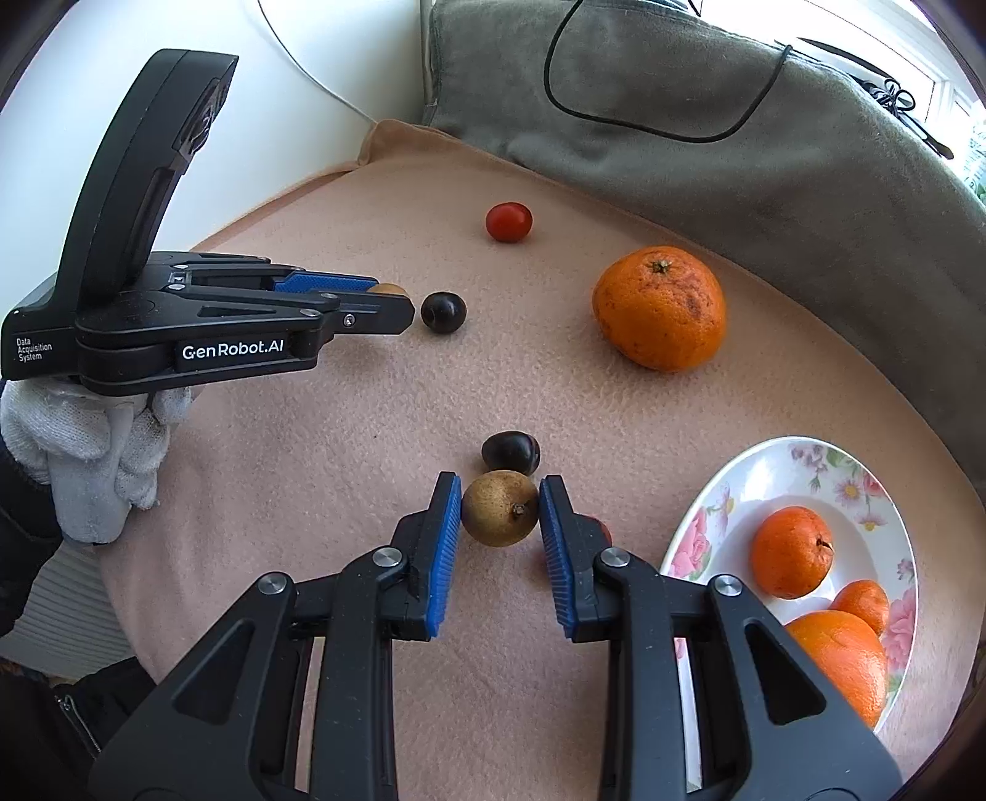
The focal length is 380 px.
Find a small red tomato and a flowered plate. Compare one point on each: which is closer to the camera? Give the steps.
Small red tomato: at (508, 220), depth ≈ 24.9 cm
Flowered plate: at (789, 471), depth ≈ 13.4 cm
Compare the depths: 13.4 < 24.9
Answer: flowered plate
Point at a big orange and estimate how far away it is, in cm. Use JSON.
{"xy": [659, 304], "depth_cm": 16.2}
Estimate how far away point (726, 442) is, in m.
0.17
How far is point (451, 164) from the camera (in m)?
0.34
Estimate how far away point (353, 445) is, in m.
0.17
